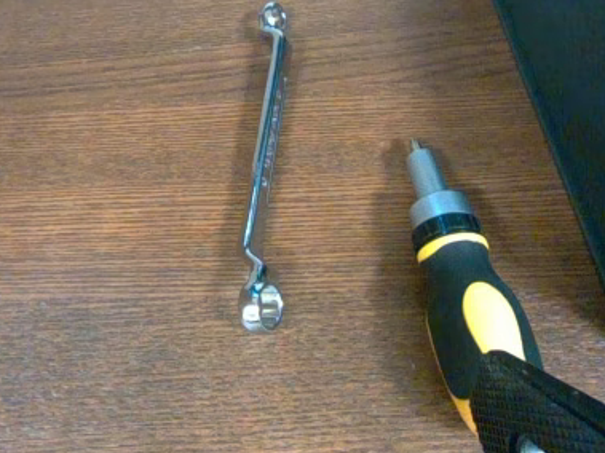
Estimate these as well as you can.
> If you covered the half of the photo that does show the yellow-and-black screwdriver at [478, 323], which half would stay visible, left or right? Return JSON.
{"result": "left"}
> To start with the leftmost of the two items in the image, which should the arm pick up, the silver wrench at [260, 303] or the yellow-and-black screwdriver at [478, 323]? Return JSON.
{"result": "the silver wrench"}
